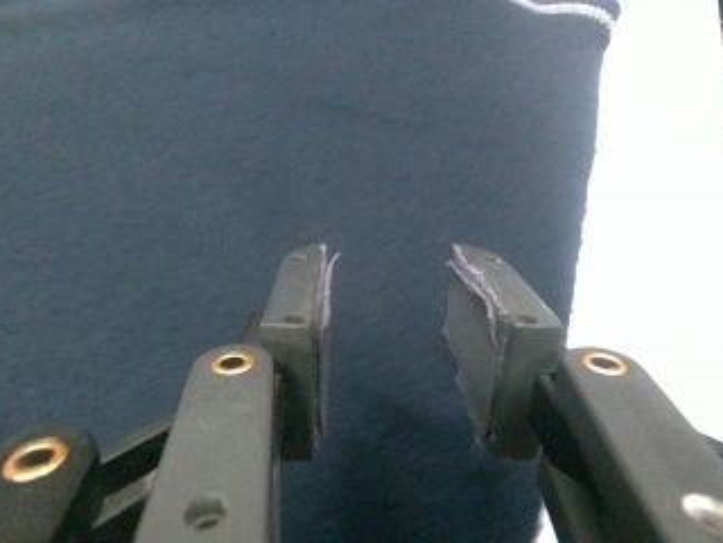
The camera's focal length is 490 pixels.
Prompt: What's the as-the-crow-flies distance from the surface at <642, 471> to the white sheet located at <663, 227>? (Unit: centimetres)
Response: 14.1 centimetres

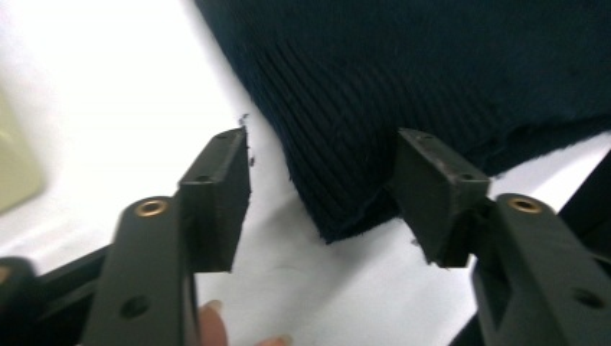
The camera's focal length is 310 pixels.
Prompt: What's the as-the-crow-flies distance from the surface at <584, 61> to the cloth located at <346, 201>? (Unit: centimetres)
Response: 15.5 centimetres

